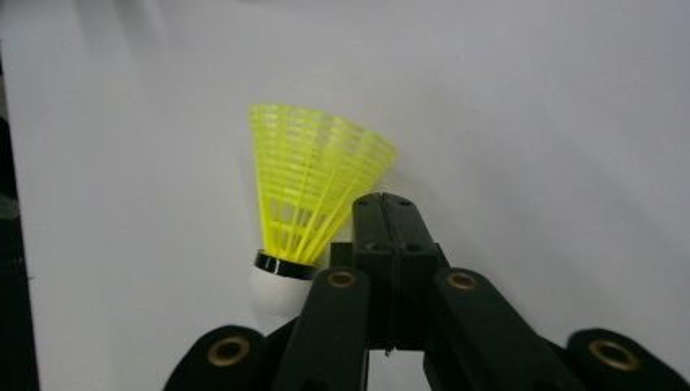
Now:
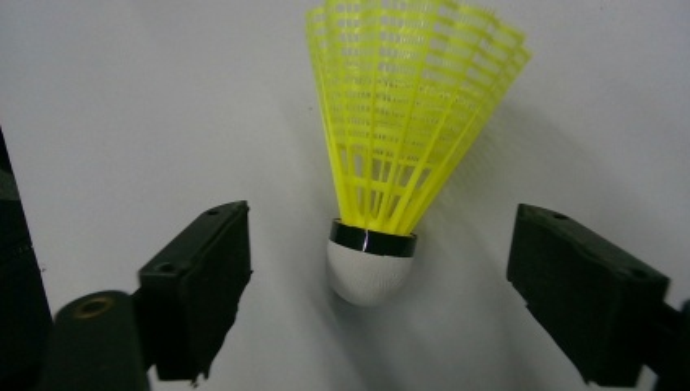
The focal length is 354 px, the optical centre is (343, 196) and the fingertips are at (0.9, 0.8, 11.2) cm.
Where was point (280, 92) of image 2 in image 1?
[237, 151]
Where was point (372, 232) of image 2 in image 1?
[281, 260]
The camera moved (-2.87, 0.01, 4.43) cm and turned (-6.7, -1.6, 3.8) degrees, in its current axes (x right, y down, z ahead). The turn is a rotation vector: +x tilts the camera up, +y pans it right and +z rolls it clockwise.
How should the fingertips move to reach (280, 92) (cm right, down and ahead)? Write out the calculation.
Match in image 1: (237, 151)
Lens distortion: small
Without the rotation = (237, 151) rotated by (6.7, 1.6, -3.8) degrees = (241, 116)
Disparity in x = 241 - 280 = -39 px
Pixels from centre = 241 - 343 = -102 px
Depth = (focal length * move right - pixels from centre * move ahead) / disparity = (354 * (-2.87) - (-102) * 4.43) / (-39) = (-1015.98 - (-451.86)) / (-39) = -564.12 / (-39) = 14.5 cm
Right of the camera = (x - centre x) * depth / focal length = (280 - 343) * 14.5 / 354 = -2.6 cm
Down from the camera = (y - centre y) * depth / focal length = (92 - 196) * 14.5 / 354 = -4.3 cm
Offset = (right, down, depth) - fingertips = (-2.6, -4.3, 14.5) - (0.9, 0.8, 11.2) = (-3.5, -5.1, 3.3) cm
Between the fingers? no
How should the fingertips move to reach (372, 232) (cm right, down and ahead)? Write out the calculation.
Match in image 1: (281, 260)
Lens distortion: small
Without the rotation = (281, 260) rotated by (6.7, 1.6, -3.8) degrees = (295, 221)
Disparity in x = 295 - 372 = -77 px
Pixels from centre = 295 - 343 = -48 px
Depth = (focal length * move right - pixels from centre * move ahead) / disparity = (354 * (-2.87) - (-48) * 4.43) / (-77) = (-1015.98 - (-212.64)) / (-77) = -803.34 / (-77) = 10.4 cm
Right of the camera = (x - centre x) * depth / focal length = (372 - 343) * 10.4 / 354 = 0.9 cm
Down from the camera = (y - centre y) * depth / focal length = (232 - 196) * 10.4 / 354 = 1.1 cm
Offset = (right, down, depth) - fingertips = (0.9, 1.1, 10.4) - (0.9, 0.8, 11.2) = (0.0, 0.3, -0.8) cm
Between the fingers? yes
